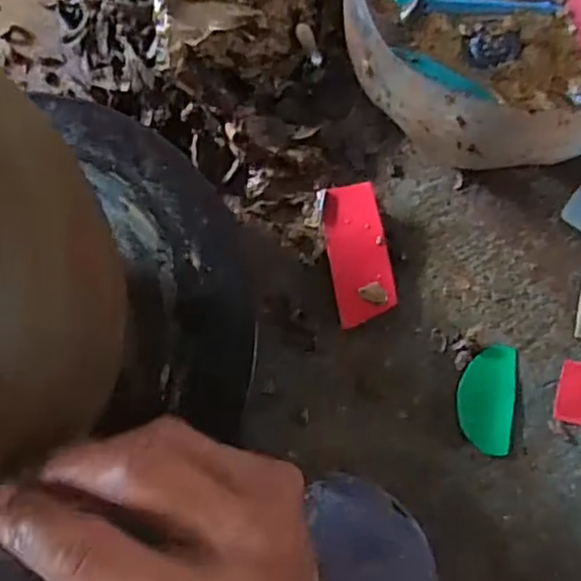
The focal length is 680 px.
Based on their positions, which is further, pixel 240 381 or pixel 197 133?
pixel 197 133

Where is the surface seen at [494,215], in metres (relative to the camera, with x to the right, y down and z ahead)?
(0.169, -0.062, 0.554)

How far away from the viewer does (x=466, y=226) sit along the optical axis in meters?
0.555

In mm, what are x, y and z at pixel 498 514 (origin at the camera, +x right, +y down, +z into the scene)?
(159, 171, 508)

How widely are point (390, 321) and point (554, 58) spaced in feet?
0.852

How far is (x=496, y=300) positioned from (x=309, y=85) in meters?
0.232

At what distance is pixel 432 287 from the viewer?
0.546 m

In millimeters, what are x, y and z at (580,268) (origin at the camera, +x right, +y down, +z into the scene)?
(234, -18, 538)

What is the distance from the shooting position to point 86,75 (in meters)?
0.588

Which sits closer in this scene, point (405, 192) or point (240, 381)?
point (240, 381)

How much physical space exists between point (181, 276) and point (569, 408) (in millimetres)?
313

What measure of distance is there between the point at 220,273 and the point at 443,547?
0.871ft

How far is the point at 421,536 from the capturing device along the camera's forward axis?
1.565 ft

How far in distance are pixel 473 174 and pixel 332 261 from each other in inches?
5.55

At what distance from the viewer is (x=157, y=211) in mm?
476

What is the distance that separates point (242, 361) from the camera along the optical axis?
45.6 cm

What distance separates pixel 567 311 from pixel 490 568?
0.208 m

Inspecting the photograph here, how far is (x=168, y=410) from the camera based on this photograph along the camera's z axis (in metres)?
0.447

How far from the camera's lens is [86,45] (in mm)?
584

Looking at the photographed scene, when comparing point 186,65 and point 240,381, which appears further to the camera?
point 186,65

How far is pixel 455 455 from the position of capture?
0.514 metres
